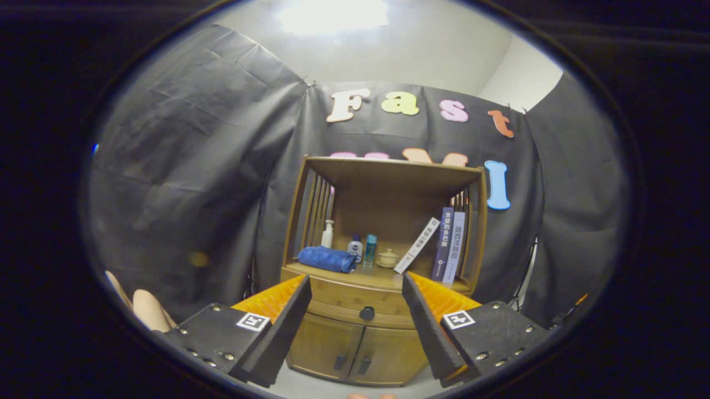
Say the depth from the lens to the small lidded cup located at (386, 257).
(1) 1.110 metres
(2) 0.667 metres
2
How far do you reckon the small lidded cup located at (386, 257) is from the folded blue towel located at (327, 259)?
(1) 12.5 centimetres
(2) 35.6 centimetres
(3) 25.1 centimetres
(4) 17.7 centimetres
3
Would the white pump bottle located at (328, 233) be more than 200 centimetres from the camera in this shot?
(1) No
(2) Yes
1
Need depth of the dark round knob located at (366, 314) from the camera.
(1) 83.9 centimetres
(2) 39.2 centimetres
2
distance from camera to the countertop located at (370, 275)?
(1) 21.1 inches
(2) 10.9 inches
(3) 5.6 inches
1
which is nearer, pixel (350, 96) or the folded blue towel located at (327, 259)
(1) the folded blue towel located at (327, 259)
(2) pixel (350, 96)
1
